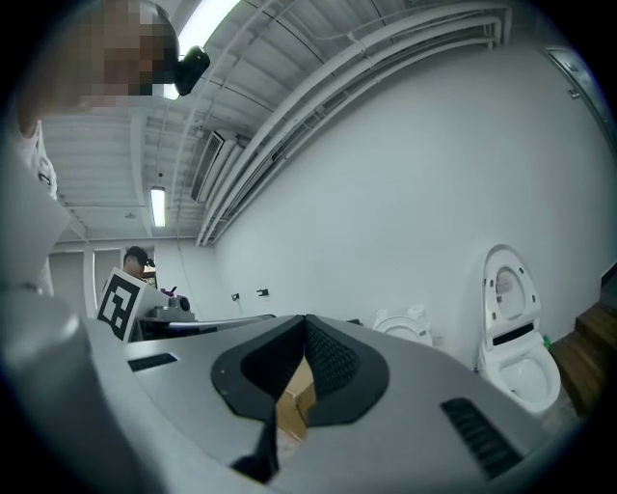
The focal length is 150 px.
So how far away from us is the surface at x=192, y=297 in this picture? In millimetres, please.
2847 mm

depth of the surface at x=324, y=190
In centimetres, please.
134.0 cm

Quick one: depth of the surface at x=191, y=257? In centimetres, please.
311.0 cm

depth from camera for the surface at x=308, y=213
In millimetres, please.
1474 mm

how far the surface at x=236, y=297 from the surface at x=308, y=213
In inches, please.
93.7 in

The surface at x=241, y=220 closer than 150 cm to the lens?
no

